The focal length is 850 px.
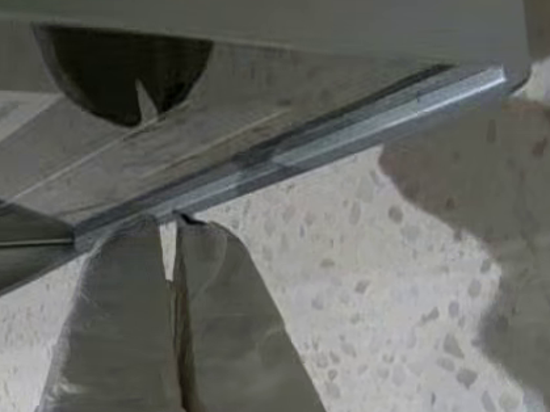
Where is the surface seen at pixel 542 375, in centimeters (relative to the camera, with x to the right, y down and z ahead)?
(4.1, 2.7, 14.1)

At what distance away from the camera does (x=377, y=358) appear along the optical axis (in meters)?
0.163

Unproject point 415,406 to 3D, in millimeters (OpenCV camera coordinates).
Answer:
(24, 36, 157)

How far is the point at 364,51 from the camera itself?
87mm

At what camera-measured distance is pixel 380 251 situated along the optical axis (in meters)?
0.162

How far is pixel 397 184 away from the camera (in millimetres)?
159

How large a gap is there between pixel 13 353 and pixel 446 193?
164 mm

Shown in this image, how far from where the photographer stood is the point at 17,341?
0.260 m

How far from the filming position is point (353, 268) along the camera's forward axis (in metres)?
0.166

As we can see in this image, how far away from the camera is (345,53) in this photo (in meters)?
0.086

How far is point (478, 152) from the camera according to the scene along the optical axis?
0.486 feet

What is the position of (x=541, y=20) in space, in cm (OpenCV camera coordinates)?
(3.8, -2.7, 14.1)

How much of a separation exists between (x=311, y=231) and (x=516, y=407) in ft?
0.167

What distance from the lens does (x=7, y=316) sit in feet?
0.871
